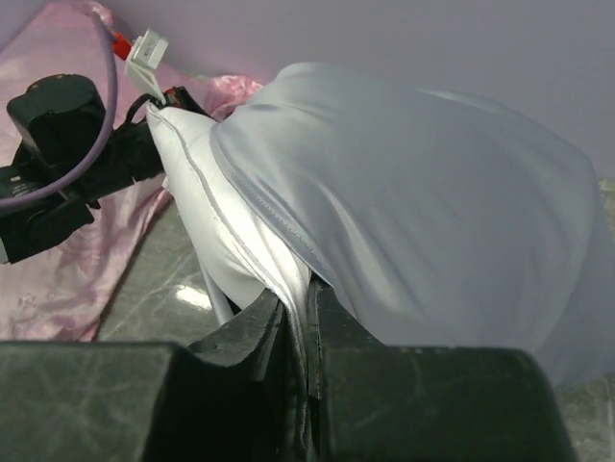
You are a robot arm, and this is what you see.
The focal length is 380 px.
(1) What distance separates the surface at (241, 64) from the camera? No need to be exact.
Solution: I'd estimate 0.80 metres.
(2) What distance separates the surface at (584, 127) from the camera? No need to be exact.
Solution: I'd estimate 0.62 metres.
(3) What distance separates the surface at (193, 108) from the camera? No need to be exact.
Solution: I'd estimate 0.41 metres.
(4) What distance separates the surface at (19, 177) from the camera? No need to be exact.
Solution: I'd estimate 0.34 metres.
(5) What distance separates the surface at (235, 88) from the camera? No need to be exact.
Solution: I'd estimate 0.82 metres.
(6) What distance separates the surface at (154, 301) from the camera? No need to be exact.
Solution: I'd estimate 0.64 metres.
